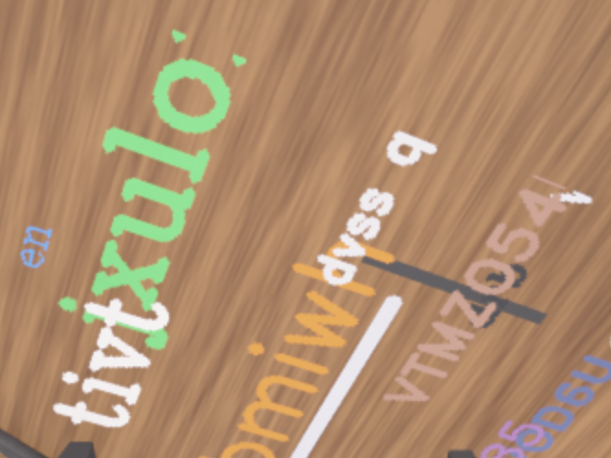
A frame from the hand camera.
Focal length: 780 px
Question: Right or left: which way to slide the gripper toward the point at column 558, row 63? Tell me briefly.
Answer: Horizontally, the point at column 558, row 63 is offset from the gripper to the right.

